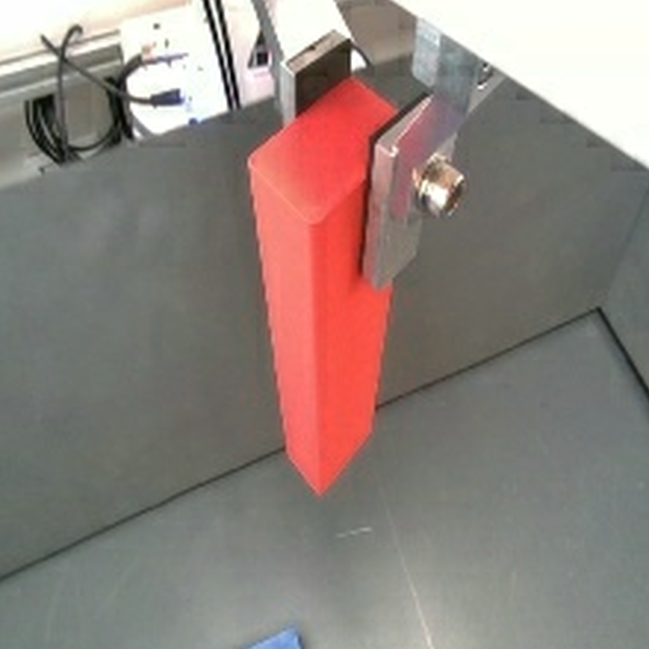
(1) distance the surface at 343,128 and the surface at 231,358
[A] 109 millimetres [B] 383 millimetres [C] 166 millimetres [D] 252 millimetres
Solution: D
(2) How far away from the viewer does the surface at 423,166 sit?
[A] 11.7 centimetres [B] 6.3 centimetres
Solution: A
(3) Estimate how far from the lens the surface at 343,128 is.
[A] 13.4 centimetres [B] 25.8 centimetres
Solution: A
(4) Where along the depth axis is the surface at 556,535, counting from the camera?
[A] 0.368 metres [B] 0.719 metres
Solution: A
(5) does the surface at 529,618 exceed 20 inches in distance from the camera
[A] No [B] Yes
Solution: A
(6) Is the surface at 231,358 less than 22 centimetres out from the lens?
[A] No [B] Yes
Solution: A
